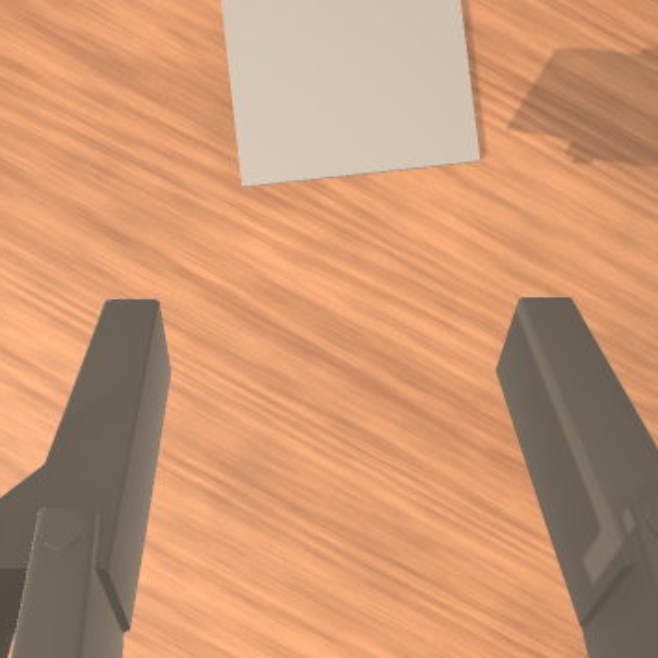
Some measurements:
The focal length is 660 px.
Question: Where does the tile at (346, 56) sit, left or right, with respect to the gripper?
[A] right
[B] left
Answer: A

Question: The gripper needs to line up with point (80, 32); what side-to-side move does that take?
[A] left by 7 centimeters
[B] right by 7 centimeters
Answer: A

Question: Checking alignment with point (350, 199): does the arm go left or right?
[A] right
[B] left
Answer: A

Question: The gripper tips — how far from point (383, 80)?
[A] 25 centimeters
[B] 6 centimeters
[C] 12 centimeters
[D] 50 centimeters
Answer: C

